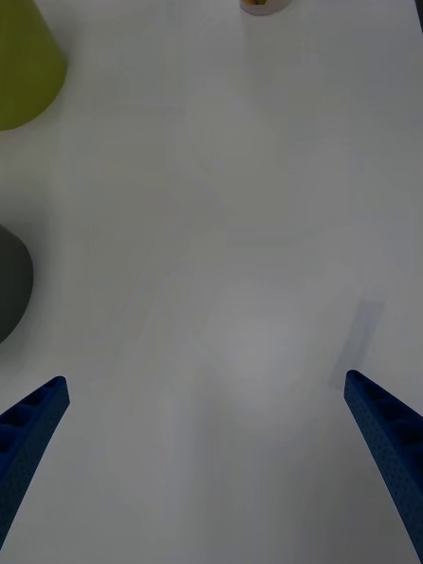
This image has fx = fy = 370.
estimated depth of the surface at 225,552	29 centimetres
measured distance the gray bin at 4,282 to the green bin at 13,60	27 centimetres
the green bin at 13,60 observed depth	42 centimetres
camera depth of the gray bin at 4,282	36 centimetres
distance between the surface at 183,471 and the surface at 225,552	7 centimetres
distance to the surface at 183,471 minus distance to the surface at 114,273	-8 centimetres
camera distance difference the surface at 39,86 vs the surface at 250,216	8 centimetres
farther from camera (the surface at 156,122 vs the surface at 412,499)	The surface at 156,122
